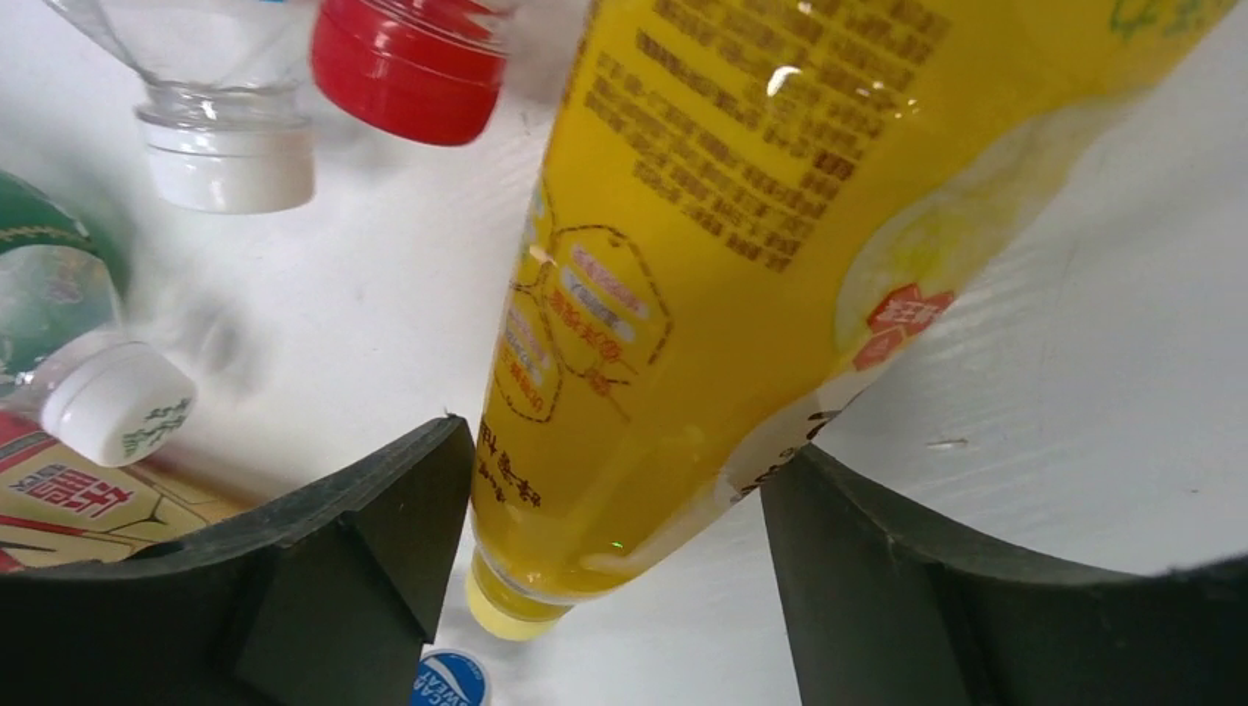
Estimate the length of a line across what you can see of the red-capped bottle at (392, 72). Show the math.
Real size ≈ 3.1 cm
Edges: (314, 72), (502, 72)
Size in pixels = 502 - 314 = 188 px
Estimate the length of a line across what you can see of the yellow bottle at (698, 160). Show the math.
Real size ≈ 5.3 cm
Edges: (581, 46), (897, 352)
Size in pixels = √((897 - 581)² + (352 - 46)²) = 440 px
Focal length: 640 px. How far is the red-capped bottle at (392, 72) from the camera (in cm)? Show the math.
Distance = focal length × real size / size in pixels = 640 × 3.1 / 188 = 10.6 cm
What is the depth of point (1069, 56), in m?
0.06
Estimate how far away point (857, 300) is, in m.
0.07
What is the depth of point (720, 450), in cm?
8.7
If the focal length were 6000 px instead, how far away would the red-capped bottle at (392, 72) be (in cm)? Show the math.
Distance = focal length × real size / size in pixels = 6000 × 3.1 / 188 = 98.9 cm
